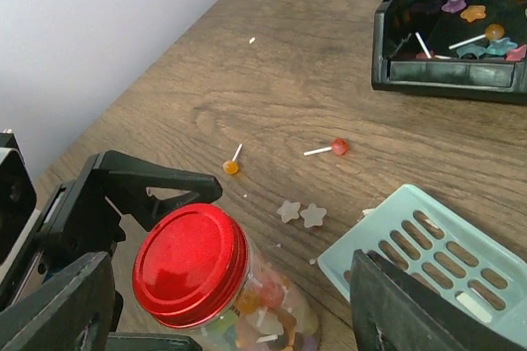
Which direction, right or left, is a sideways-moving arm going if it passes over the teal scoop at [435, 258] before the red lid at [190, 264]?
left

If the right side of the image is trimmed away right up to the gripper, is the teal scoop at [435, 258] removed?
yes

